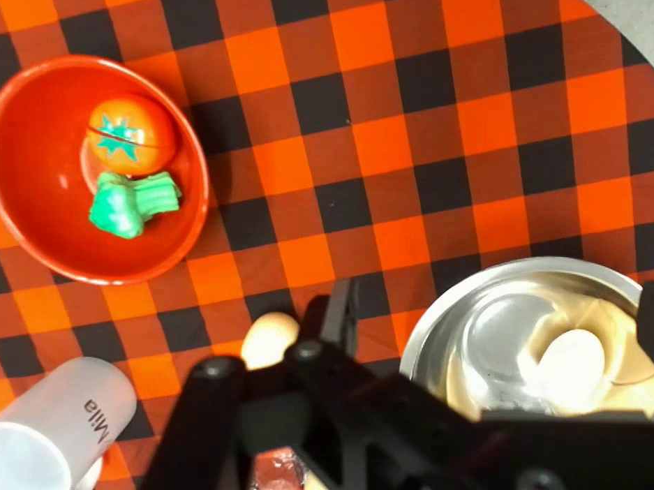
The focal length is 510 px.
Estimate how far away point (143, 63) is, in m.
0.392
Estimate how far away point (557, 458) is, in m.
0.085
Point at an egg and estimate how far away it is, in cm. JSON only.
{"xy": [571, 367], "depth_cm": 42.3}
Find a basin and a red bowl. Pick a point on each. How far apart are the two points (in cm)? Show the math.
Basin: at (506, 336), depth ≈ 43.3 cm
Red bowl: at (35, 183), depth ≈ 39.4 cm
Gap in the image plane ≈ 39.0 cm
Depth gap = 43.3 − 39.4 = 3.9 cm
Distance = √(gap in the image plane² + depth gap²) = √(39.0² + 3.9²) = 39.2 cm
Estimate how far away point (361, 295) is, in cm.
43.4
